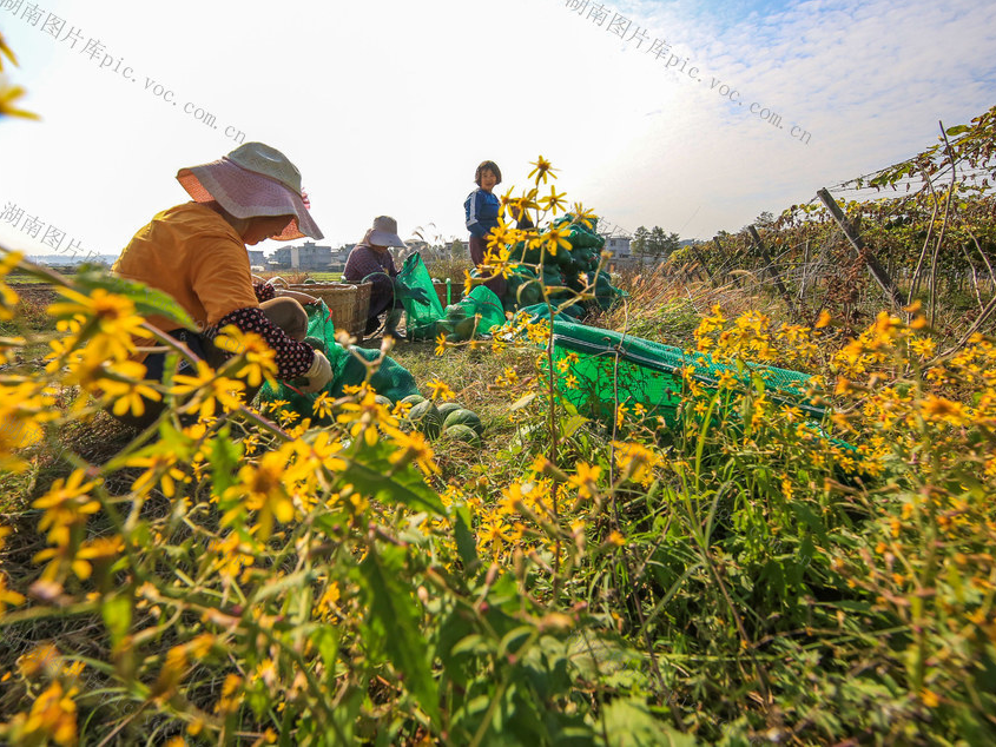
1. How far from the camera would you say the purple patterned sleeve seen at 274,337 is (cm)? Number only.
182.7
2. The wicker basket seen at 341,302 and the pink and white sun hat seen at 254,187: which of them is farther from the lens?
wicker basket
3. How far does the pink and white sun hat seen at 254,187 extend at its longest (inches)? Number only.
21.5
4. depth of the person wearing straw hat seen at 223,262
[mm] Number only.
1824
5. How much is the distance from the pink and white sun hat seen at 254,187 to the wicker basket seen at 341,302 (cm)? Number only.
134.5
